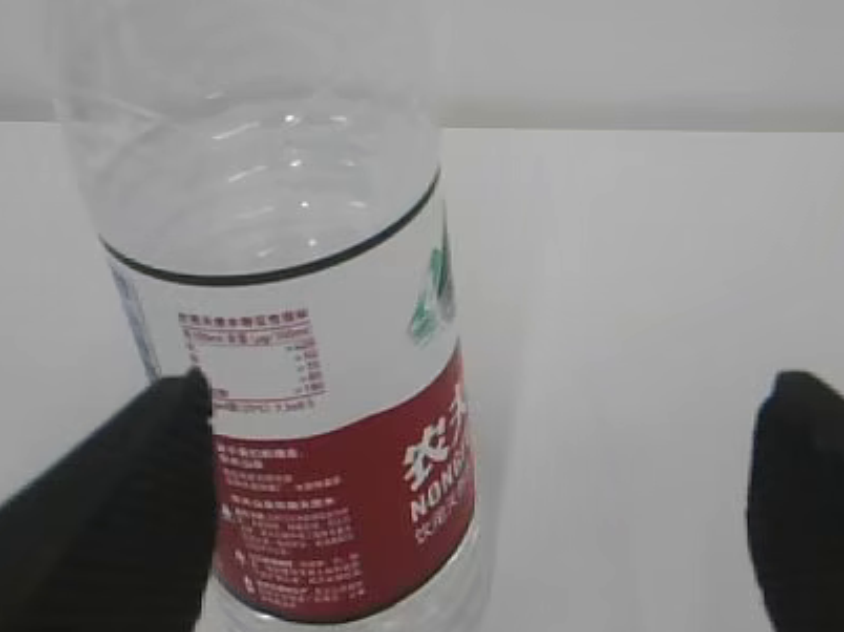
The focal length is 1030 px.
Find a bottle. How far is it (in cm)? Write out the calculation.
Position in the image: (183, 95)
Endpoints: (98, 229), (439, 188)
Size in the image = √((439 − 98)² + (229 − 188)²) = 343 px
True size ≈ 5.8 cm
Depth = focal length × true size / size in the image = 1030 × 5.8 / 343 = 17.4 cm
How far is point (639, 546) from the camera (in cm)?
26.8
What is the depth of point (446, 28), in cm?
43.5
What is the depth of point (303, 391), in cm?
17.8
